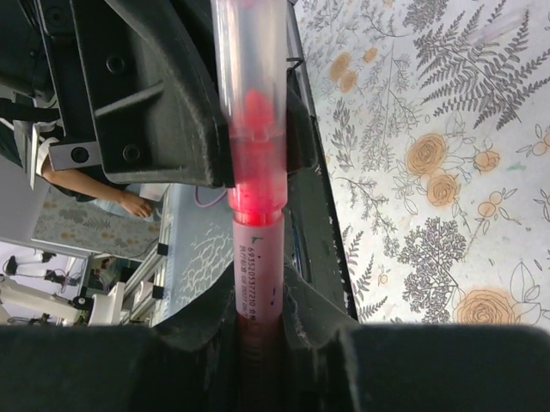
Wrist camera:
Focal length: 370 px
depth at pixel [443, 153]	31.9 centimetres.
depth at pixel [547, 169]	24.9 centimetres.
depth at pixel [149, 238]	237.8 centimetres.
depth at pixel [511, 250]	25.2 centimetres.
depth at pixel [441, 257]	29.2 centimetres.
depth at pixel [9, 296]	86.1 centimetres.
